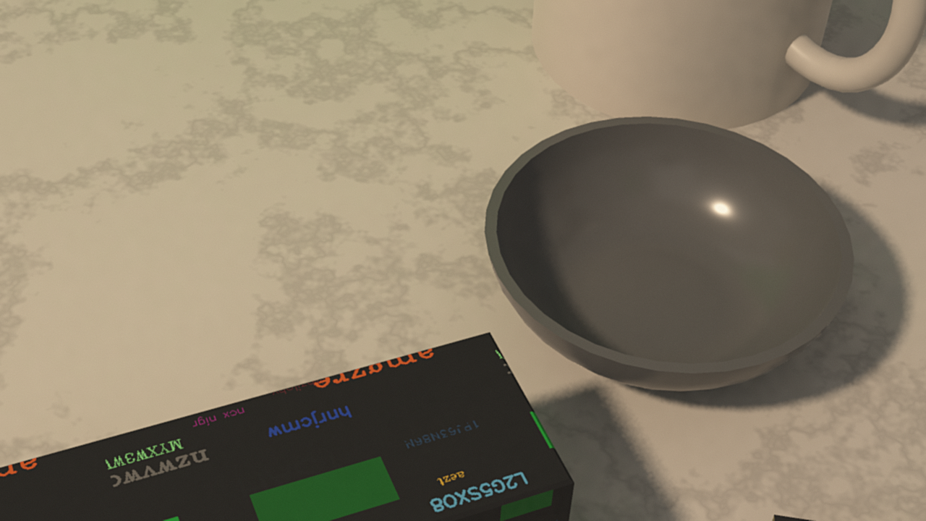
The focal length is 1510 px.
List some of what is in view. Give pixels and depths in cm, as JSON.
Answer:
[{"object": "bowl", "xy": [668, 252], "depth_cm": 41.1}]

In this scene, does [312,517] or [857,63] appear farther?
[857,63]

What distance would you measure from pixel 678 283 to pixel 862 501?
77 millimetres

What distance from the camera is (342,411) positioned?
0.32m

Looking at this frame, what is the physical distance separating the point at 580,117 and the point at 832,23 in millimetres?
100

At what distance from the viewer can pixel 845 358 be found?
15.42 inches

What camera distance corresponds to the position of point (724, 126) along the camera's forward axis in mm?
455

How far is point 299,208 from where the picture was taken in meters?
0.42

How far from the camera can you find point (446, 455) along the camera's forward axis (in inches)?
12.39

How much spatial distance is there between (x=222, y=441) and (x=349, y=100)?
16.8cm

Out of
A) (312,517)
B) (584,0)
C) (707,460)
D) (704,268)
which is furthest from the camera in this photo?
(584,0)

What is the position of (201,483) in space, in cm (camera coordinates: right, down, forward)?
(-5.3, 4.5, 30.7)

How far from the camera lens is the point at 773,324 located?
38.8 cm

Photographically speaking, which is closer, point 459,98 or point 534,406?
point 534,406

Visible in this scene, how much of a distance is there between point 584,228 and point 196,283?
106mm

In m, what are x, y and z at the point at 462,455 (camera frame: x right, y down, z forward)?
(0.000, 0.041, 0.315)

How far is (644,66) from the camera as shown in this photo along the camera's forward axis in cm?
44.0

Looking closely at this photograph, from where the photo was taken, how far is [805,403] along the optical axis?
38.0 centimetres
